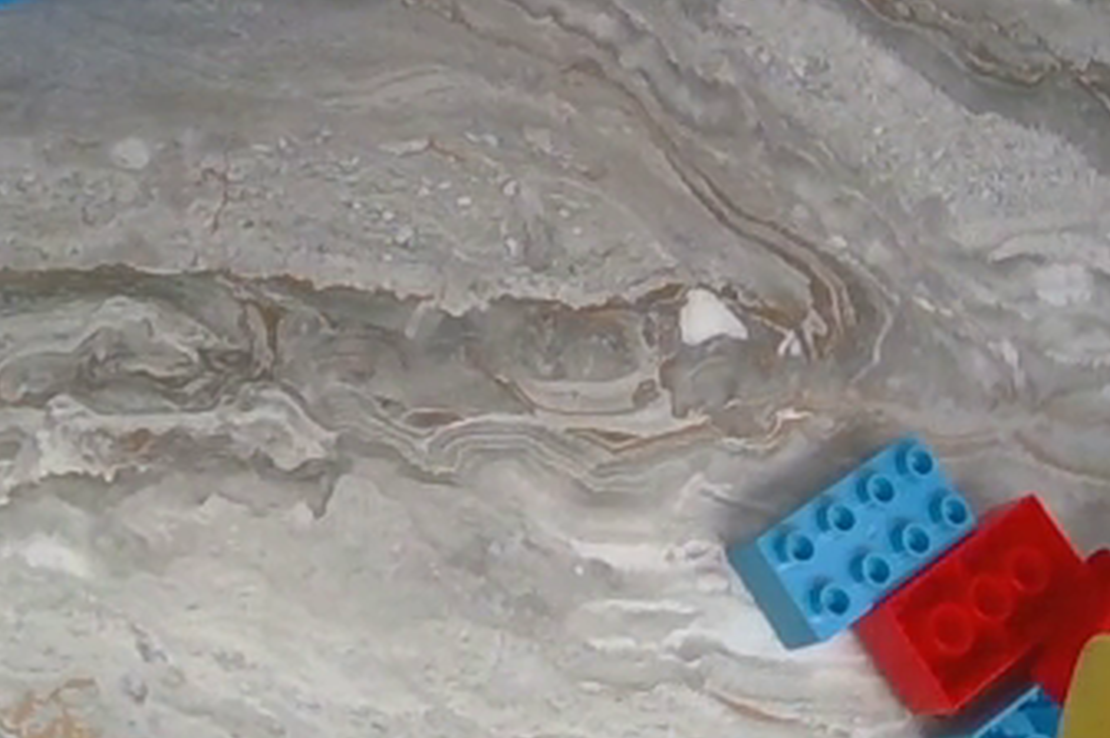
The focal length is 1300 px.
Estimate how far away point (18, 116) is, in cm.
37.2
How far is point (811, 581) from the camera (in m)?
0.34
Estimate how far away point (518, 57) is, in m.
0.42
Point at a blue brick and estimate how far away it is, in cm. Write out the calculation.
Position in the image: (834, 558)
Opposite edges: (821, 493), (887, 591)
Size in the image = √((887 - 821)² + (591 - 493)²) = 118 px
Real size ≈ 3.1 cm
Distance = focal length · real size / size in the image = 1300 · 3.1 / 118 = 34.2 cm
